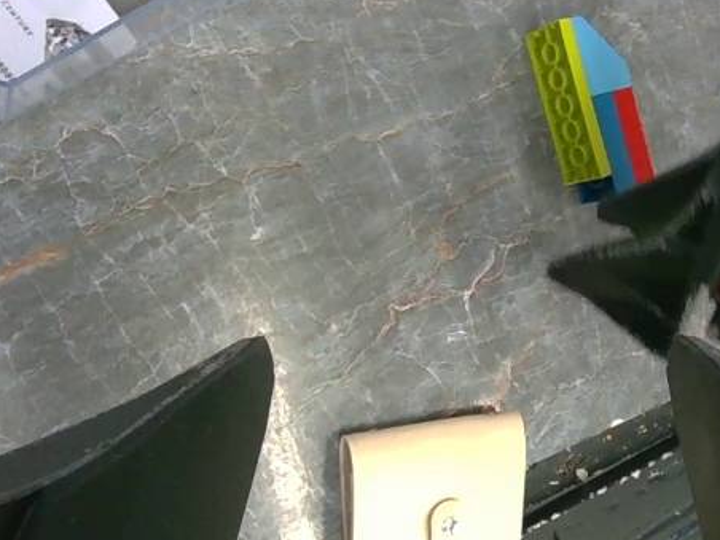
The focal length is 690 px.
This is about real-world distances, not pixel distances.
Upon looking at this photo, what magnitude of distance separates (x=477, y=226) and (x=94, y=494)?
0.325 m

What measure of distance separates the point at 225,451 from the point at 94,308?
19.8 centimetres

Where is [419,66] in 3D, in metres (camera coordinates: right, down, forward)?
(0.034, -0.112, 0.377)

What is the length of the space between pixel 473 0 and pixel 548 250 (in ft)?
0.509

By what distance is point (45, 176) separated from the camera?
0.975 ft

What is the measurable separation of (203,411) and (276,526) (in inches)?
9.39

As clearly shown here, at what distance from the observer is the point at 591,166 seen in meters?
0.400

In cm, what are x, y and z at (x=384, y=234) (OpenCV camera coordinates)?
(1.4, -1.8, 36.4)

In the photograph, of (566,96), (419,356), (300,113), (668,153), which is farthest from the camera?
(668,153)

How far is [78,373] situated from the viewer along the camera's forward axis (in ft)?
0.984

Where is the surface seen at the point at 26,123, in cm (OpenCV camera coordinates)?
(-12.8, -5.8, 29.5)

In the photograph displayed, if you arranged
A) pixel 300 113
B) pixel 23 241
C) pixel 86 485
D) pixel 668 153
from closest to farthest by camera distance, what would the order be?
pixel 86 485 < pixel 23 241 < pixel 300 113 < pixel 668 153

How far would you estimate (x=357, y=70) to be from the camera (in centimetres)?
36.1

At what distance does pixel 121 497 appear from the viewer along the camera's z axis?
0.091 m

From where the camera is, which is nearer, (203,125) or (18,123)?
(18,123)

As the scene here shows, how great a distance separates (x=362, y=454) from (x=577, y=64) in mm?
250

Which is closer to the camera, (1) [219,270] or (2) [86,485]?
(2) [86,485]

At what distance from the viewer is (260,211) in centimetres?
33.5

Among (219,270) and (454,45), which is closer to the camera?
(219,270)

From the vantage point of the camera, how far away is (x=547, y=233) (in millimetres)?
414

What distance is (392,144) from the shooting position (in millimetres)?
368

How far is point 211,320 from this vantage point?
0.323m

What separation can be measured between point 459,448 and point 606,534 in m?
0.148
